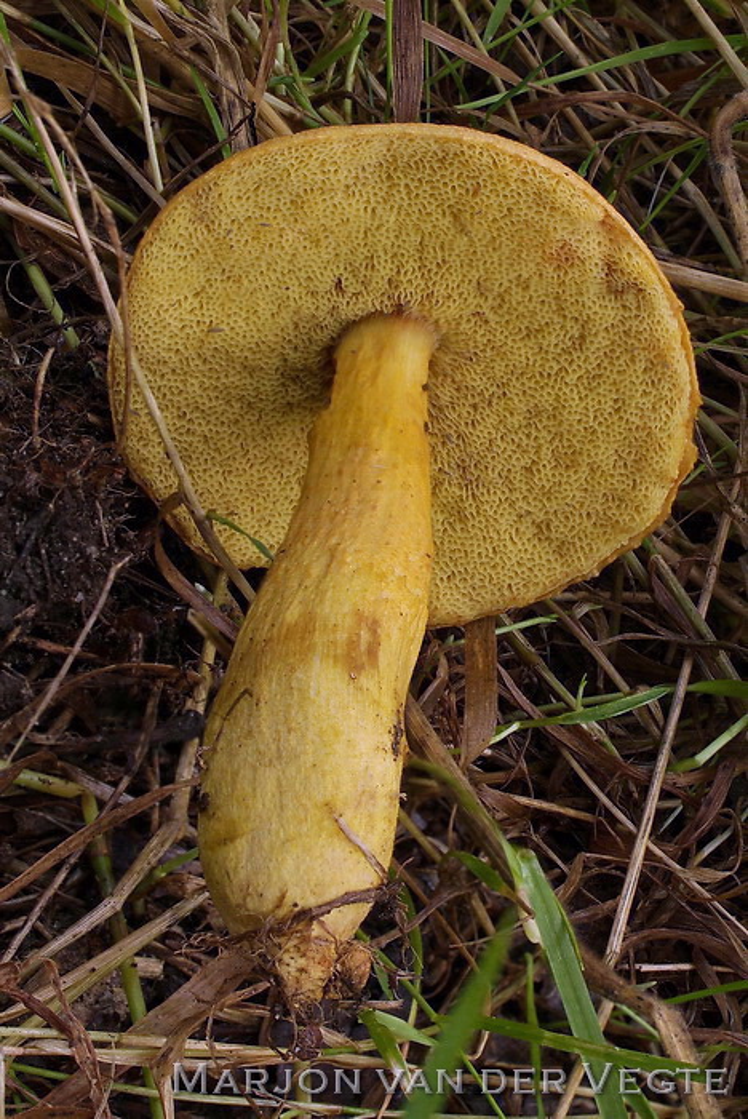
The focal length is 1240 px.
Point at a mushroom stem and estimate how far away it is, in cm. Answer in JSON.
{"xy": [330, 670], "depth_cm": 15.7}
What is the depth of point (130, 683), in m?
0.193
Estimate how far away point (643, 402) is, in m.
0.179
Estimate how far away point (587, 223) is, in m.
0.157
